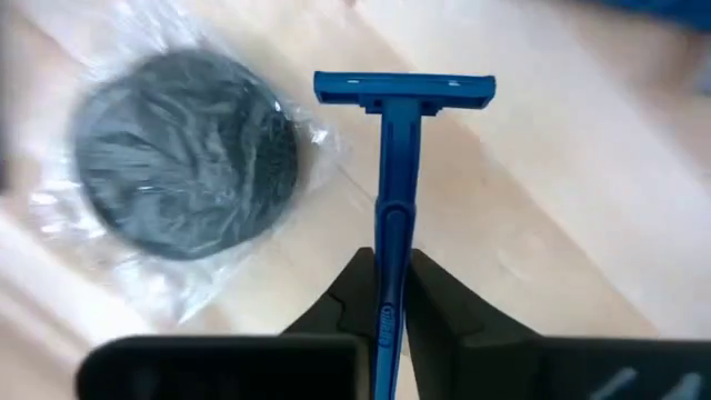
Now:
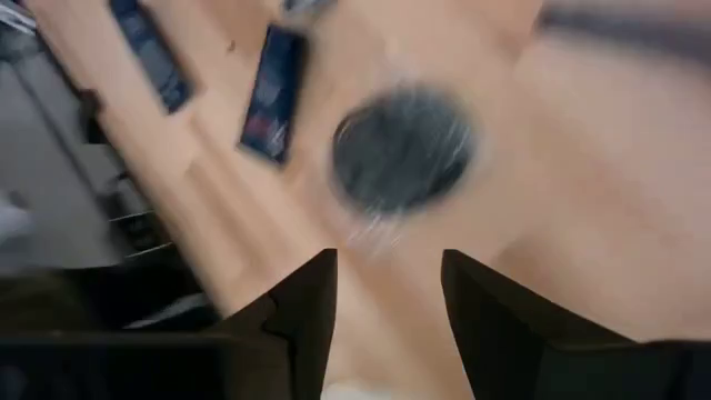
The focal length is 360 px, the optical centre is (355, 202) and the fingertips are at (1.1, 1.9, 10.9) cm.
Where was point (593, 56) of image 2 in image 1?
out of view
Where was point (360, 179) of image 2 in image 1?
[135, 201]
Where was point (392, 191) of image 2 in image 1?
[196, 217]
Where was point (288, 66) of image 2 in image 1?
out of view
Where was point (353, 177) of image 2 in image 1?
[123, 198]
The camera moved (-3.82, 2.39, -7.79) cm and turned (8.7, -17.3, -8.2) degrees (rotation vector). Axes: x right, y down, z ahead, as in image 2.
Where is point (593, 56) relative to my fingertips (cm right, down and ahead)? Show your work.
Match in image 1: out of view, so can't triangulate
Depth by eye ≈ 18.4 cm
Right of the camera ≈ 12.3 cm
Down from the camera ≈ -7.6 cm
Offset = (right, down, depth) − fingertips = (12.3, -7.6, 18.4) − (1.1, 1.9, 10.9) = (11.2, -9.5, 7.5) cm
Between the fingers? no
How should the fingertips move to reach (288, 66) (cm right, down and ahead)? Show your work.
Match in image 1: out of view, so can't triangulate
Depth by eye ≈ 25.3 cm
Right of the camera = (x − centre x) × depth ÷ focal length = (288 − 355) × 25.3 ÷ 360 = -4.7 cm
Down from the camera = (y − centre y) × depth ÷ focal length = (66 − 202) × 25.3 ÷ 360 = -9.6 cm
Offset = (right, down, depth) − fingertips = (-4.7, -9.6, 25.3) − (1.1, 1.9, 10.9) = (-5.8, -11.5, 14.4) cm
Between the fingers? no
